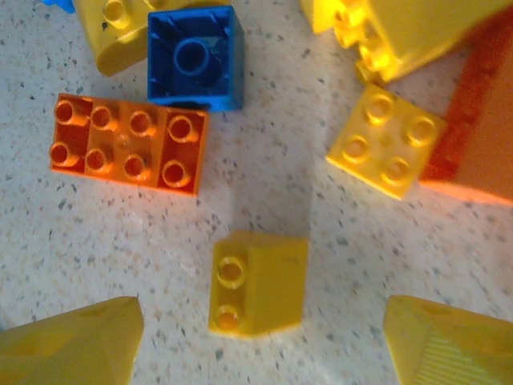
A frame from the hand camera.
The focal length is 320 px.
- Lateral offset, tool tip to the orange brick @ <145, 144> in centimetres?
- left by 4.4 centimetres
- Which way must you shift to be aligned with the side-lying blue lego @ <195, 43>: left or right?
- left
- I'd like the distance from the camera to the orange brick @ <145, 144>. Answer in centimetres.
- 11.8 centimetres
